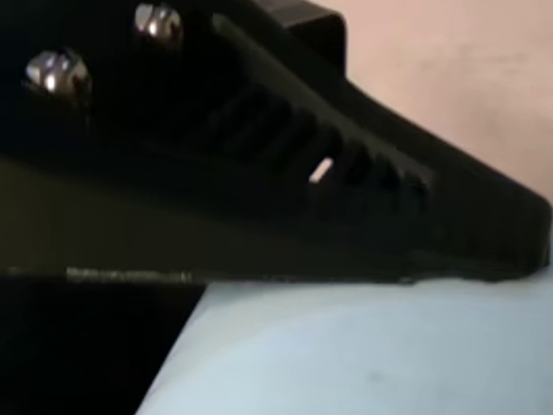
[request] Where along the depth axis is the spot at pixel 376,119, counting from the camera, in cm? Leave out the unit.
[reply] 9.5
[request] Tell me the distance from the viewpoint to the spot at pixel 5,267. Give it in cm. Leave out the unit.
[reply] 8.3
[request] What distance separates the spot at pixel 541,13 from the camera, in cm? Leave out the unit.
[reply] 42.8
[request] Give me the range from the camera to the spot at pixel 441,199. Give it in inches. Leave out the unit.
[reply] 3.3
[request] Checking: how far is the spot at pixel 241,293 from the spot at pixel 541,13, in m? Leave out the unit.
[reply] 0.406
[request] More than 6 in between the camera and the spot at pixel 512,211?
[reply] no
